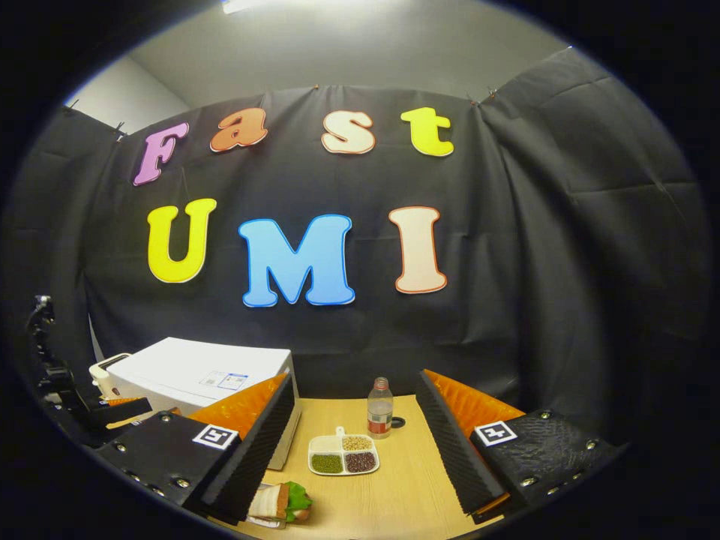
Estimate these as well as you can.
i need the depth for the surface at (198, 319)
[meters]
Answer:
~0.63 meters
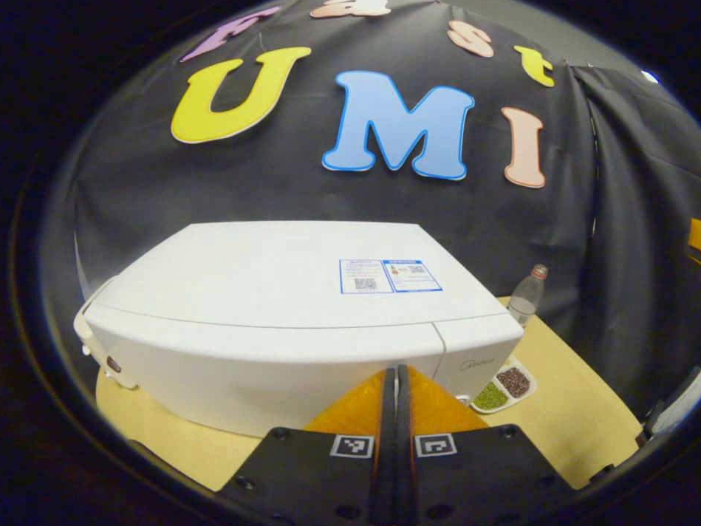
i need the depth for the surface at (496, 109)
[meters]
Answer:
~0.45 meters
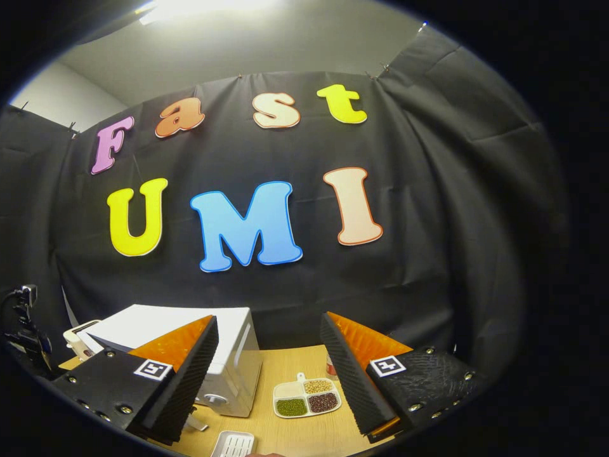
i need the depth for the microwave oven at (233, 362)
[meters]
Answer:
~0.27 meters
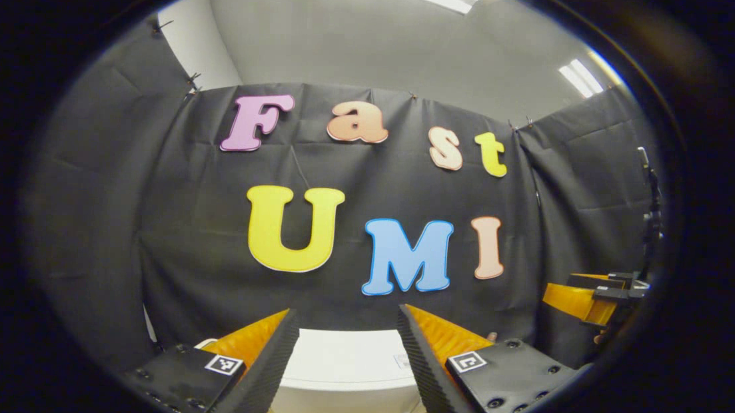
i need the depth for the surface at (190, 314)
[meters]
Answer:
~0.48 meters
